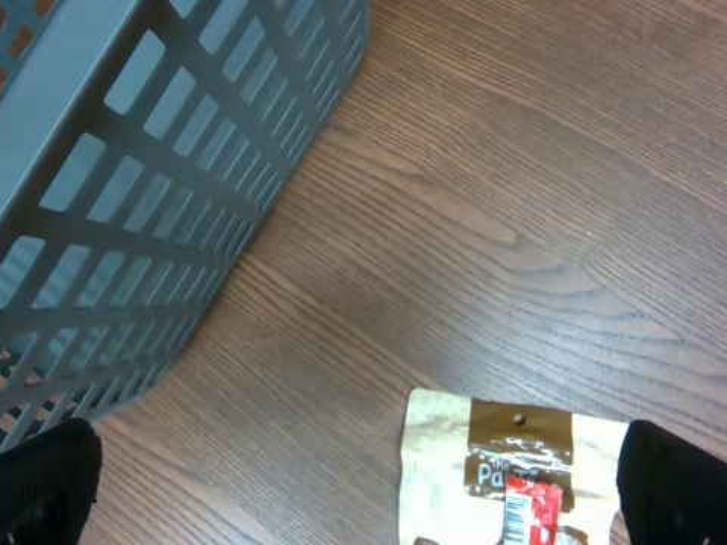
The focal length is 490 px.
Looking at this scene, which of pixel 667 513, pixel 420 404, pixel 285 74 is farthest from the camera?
pixel 420 404

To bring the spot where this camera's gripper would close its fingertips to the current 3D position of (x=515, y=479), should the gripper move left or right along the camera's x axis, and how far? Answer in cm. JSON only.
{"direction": "right", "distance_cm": 10.3}

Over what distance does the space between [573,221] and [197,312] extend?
28.0cm

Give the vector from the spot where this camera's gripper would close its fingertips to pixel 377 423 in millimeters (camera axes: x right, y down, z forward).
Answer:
(13, 78, 269)

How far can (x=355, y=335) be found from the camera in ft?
1.221

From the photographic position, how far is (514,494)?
0.320m

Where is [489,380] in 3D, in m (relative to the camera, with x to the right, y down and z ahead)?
(0.092, 0.079, 0.359)

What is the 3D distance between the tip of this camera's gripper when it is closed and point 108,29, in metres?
0.121

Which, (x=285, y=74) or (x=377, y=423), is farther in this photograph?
(x=377, y=423)

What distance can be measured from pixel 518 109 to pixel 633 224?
120 millimetres

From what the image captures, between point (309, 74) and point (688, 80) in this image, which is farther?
point (688, 80)

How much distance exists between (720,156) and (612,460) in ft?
1.210

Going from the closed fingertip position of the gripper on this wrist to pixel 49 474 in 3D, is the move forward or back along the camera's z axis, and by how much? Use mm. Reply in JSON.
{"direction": "back", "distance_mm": 17}

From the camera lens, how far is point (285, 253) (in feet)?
1.258

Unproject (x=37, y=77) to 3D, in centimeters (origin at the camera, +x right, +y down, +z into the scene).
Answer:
(-8.6, -5.2, 12.7)

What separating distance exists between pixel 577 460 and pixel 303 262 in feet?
0.776

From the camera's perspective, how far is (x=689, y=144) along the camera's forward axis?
0.362 m

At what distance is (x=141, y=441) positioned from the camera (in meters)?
0.383

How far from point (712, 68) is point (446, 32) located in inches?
7.81

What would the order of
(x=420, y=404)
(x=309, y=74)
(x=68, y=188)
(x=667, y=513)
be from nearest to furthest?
(x=667, y=513), (x=68, y=188), (x=309, y=74), (x=420, y=404)

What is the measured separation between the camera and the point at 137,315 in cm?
24.7

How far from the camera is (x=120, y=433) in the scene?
38.5 centimetres

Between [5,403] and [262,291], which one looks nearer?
[5,403]

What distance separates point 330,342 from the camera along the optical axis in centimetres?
37.3

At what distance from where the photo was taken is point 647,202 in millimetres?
361

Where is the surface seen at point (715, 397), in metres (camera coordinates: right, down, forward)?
(0.245, 0.087, 0.343)

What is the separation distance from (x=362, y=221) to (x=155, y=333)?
0.171 m
